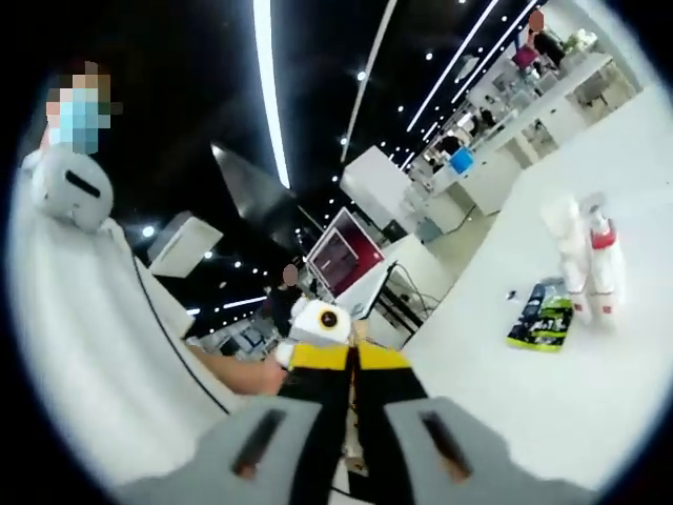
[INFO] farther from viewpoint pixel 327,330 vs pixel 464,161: Pixel 464,161.
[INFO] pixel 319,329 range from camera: 25.2 cm.
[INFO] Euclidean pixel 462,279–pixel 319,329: 53.6 cm.
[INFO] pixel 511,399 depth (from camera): 18.6 cm.
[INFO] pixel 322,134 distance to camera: 341.7 cm.
